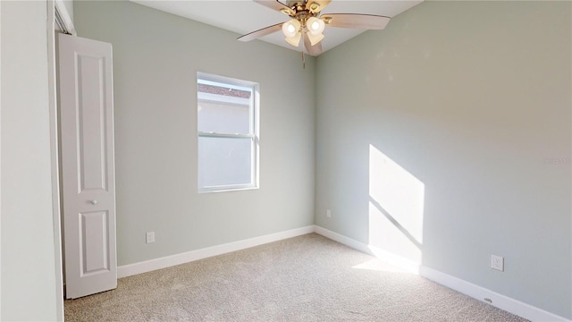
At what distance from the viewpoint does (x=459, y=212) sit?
241cm

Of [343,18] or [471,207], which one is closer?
[343,18]

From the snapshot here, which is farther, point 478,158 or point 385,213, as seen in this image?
point 385,213

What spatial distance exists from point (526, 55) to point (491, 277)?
1.84 metres

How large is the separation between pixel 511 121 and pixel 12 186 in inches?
117

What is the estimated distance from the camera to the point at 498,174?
2.16 m

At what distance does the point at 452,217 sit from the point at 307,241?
1894 millimetres

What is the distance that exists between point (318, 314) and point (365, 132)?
7.02ft

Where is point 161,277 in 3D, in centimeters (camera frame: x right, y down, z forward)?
(-127, 119, 261)

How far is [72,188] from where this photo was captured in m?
2.18

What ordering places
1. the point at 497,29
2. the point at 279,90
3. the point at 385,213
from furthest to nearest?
1. the point at 279,90
2. the point at 385,213
3. the point at 497,29

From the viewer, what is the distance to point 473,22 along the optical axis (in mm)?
2270

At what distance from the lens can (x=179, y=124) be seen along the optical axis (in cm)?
290

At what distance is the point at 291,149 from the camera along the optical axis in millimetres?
3814

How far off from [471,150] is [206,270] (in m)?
2.87

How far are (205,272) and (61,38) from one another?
2.47 metres

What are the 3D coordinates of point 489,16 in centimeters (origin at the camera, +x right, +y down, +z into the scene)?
(172, -122, 217)

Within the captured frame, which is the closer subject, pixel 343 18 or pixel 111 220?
pixel 343 18

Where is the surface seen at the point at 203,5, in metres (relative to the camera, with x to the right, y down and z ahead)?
(-0.86, -1.62, 2.68)

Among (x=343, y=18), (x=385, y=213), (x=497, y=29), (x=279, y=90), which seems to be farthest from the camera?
(x=279, y=90)

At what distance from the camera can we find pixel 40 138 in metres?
0.88

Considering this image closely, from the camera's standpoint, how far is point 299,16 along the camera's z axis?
173cm

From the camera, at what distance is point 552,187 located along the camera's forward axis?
1.90 m
